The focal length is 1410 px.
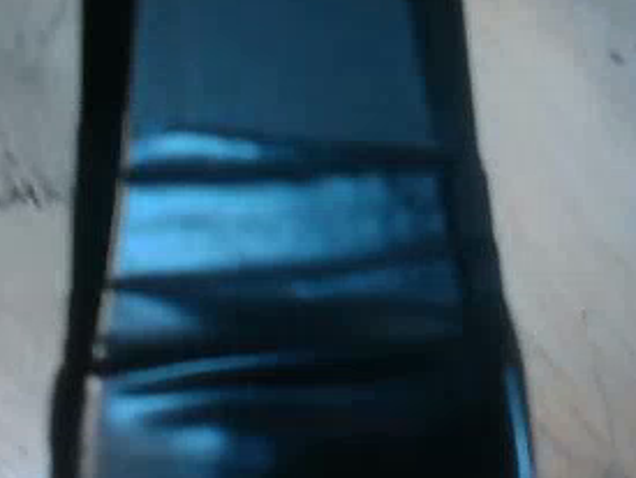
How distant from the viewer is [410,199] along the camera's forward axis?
7.7 cm

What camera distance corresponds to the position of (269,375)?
7.6 centimetres

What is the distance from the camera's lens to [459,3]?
0.279 meters

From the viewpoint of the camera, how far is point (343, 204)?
77mm

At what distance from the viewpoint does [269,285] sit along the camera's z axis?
0.076m

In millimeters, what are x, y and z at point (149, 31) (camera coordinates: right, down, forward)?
(-9, -11, 76)

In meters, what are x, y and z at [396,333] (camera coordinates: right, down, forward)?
(0.004, 0.005, 0.076)

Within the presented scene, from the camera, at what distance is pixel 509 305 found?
0.875ft

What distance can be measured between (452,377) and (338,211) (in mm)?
11

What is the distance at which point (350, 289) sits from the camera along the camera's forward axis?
7.6cm

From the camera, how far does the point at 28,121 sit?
0.270 metres

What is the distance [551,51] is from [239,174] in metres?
0.210

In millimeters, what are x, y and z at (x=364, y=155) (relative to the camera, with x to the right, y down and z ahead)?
(3, -5, 77)

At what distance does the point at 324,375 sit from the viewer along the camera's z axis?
0.249 ft

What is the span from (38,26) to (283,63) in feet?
0.677

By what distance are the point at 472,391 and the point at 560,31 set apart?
21.2 cm
